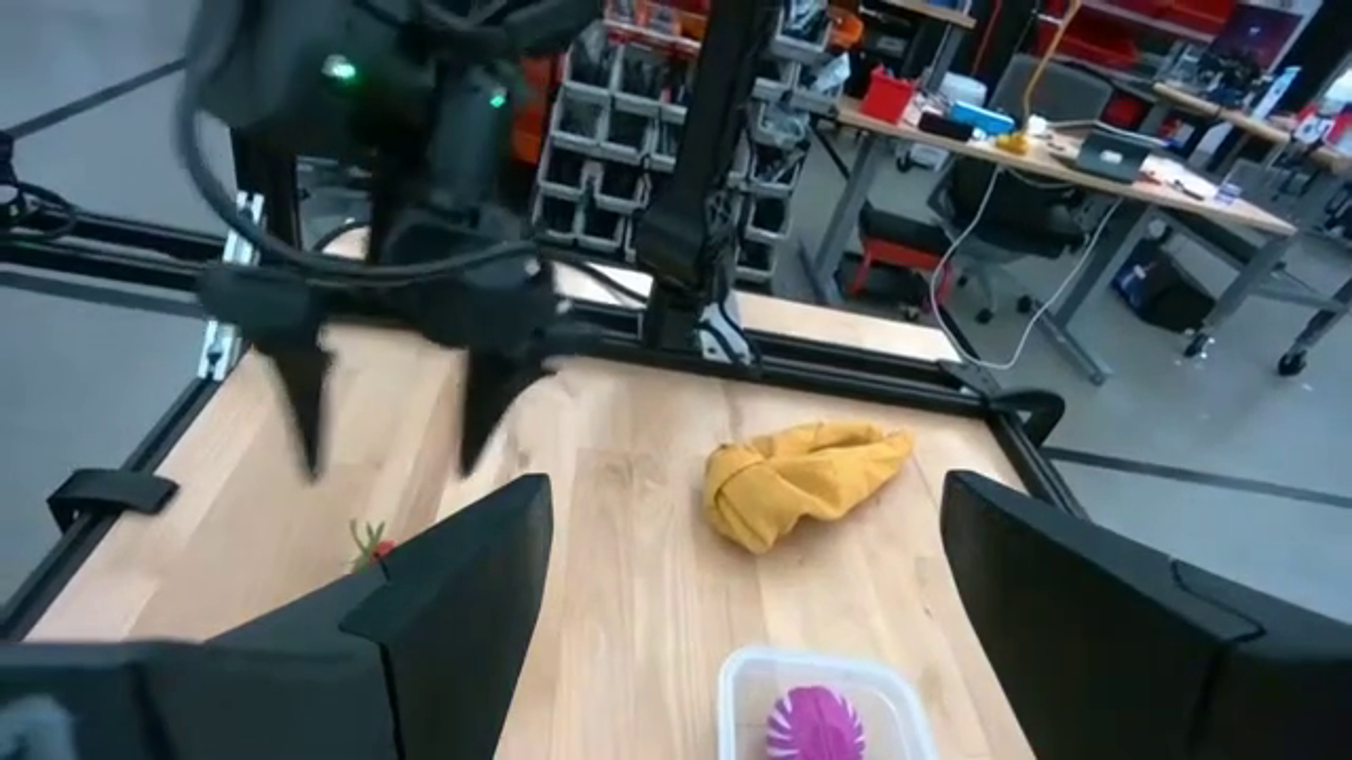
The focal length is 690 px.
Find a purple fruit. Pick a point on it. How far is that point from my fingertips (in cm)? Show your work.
Where the fingertips would meet: pixel (744, 499), depth ≈ 10.9 cm
Purple fruit: pixel (814, 725), depth ≈ 37.0 cm
Ahead = object depth − fingertip depth = 37.0 − 10.9 = 26.1 cm
Right of the fingertips ≈ 6.3 cm
Down from the fingertips ≈ 16.7 cm
Total distance = √(ahead² + right² + down²) = √(26.1² + 6.3² + 16.7²) = 31.6 cm
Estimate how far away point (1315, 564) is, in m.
2.215
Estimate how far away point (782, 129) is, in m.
2.099
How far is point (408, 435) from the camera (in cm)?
53.0
